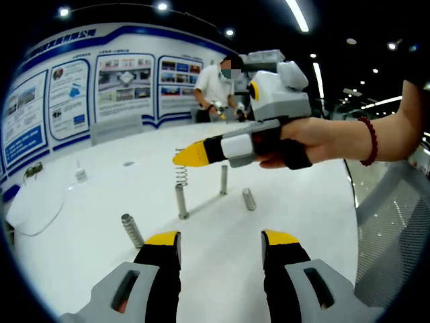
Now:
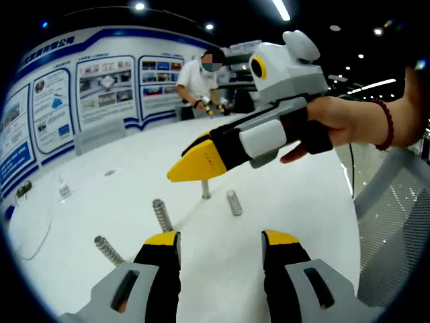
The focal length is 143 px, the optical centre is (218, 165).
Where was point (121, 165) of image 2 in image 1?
[140, 158]
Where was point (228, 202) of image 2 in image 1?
[243, 198]
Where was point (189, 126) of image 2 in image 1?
[203, 129]
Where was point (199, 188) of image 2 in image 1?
[218, 183]
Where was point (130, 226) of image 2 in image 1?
[149, 212]
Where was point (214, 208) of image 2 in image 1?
[230, 202]
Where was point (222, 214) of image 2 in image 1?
[237, 208]
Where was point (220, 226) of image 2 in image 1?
[235, 218]
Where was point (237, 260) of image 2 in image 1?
[249, 247]
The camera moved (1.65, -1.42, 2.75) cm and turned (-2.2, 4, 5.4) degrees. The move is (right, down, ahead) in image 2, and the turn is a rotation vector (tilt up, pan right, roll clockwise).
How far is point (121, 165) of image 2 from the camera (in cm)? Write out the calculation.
Match in image 1: (140, 158)
Lens distortion: too large to triangulate
Depth by eye ≈ 39.9 cm
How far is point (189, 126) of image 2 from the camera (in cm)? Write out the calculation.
Match in image 1: (203, 129)
Lens distortion: small
With the camera's turn undone = (203, 129) rotated by (2.2, -4, -5.4) degrees = (189, 125)
Parallax in y = 125 − 126 = -1 px, too small to triangulate
Depth by eye ≈ 95.2 cm
